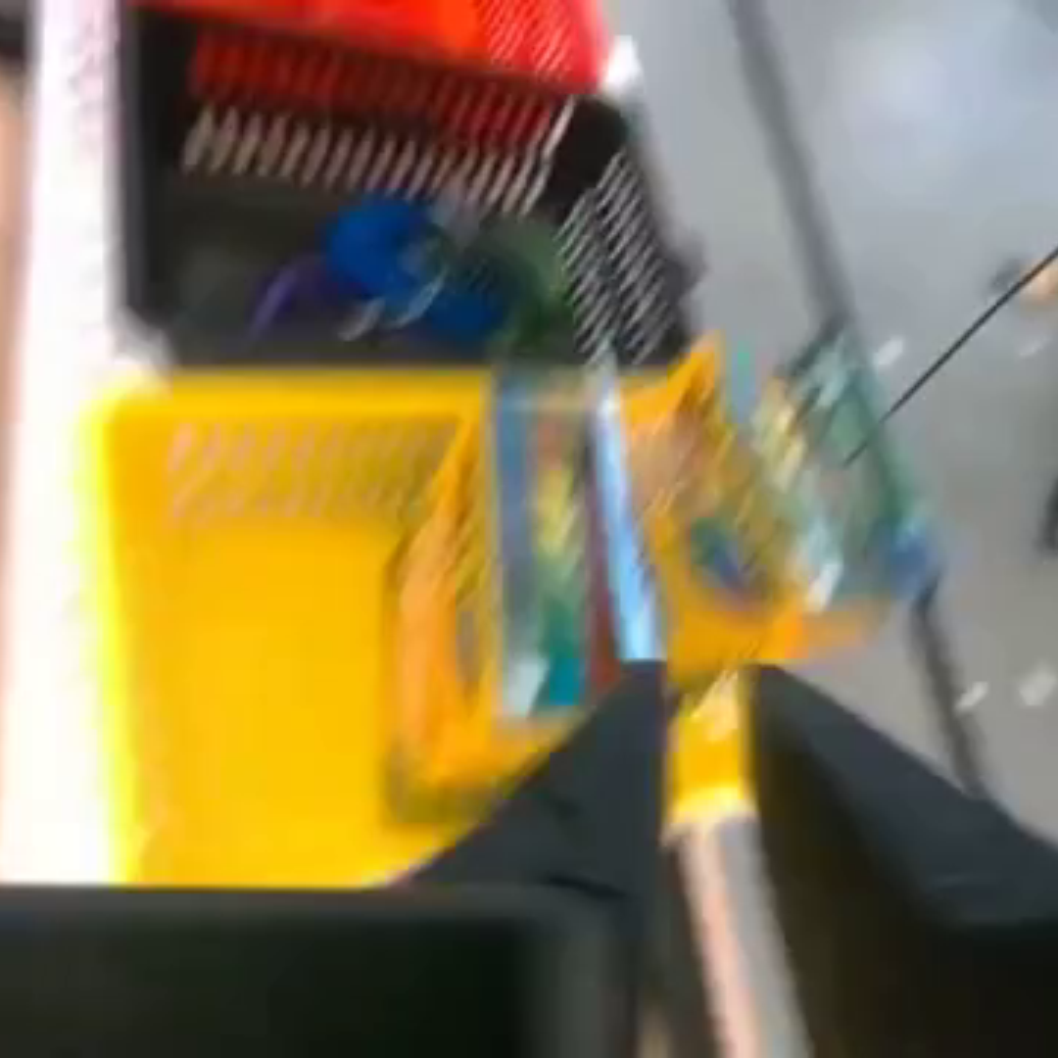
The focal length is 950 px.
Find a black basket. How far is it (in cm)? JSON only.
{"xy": [280, 121], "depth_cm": 29.4}
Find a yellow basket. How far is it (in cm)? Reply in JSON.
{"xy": [286, 512], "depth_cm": 25.2}
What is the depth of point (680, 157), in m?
1.928
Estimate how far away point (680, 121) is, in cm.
197.7
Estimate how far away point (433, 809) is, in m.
0.236
